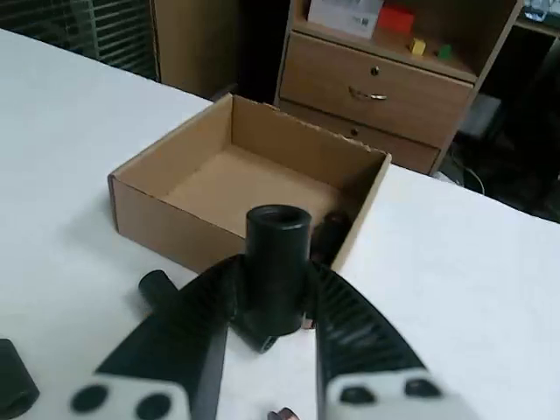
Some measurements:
- From this vantage point, how far off is pixel (18, 50) in mm?
- 401 millimetres
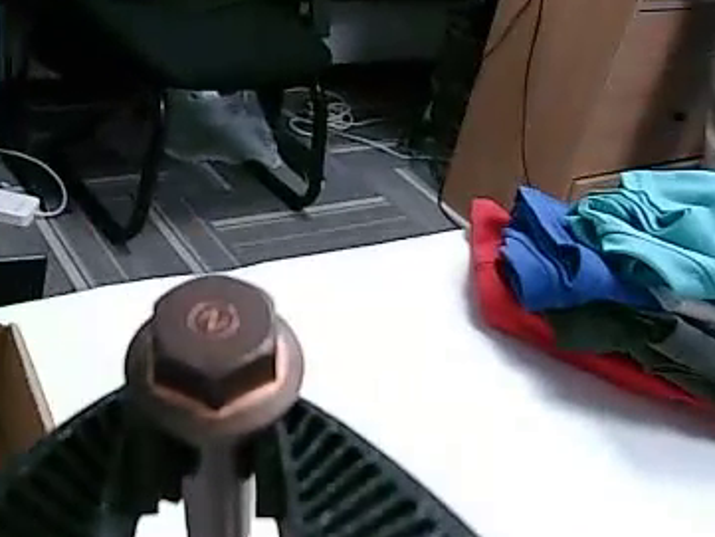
- From this vantage point, how far off is pixel (601, 462) in mm?
- 466 millimetres
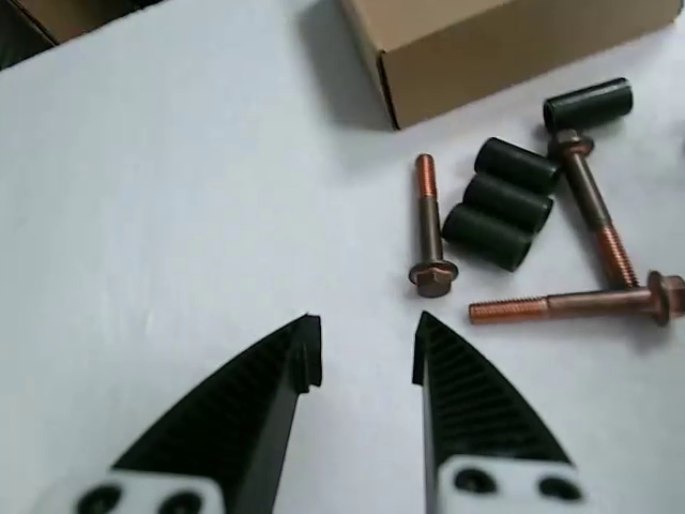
- From this vantage point, how far off is the single sleeve at (588, 104) in mm?
- 220 millimetres
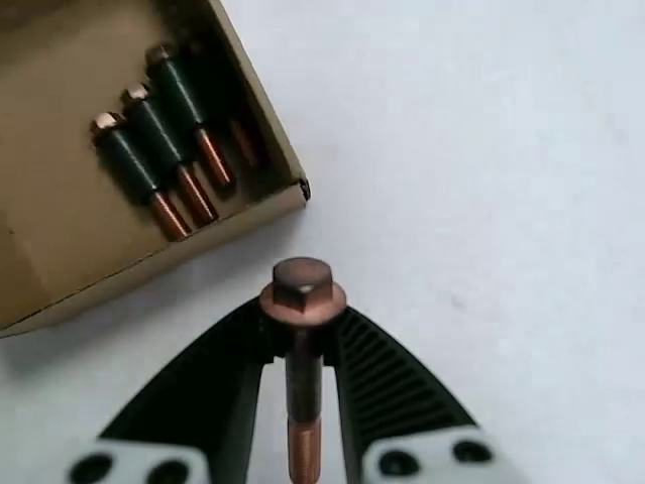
- From this vantage point, how far off is the cardboard box at (202, 237) in mm?
- 200 millimetres
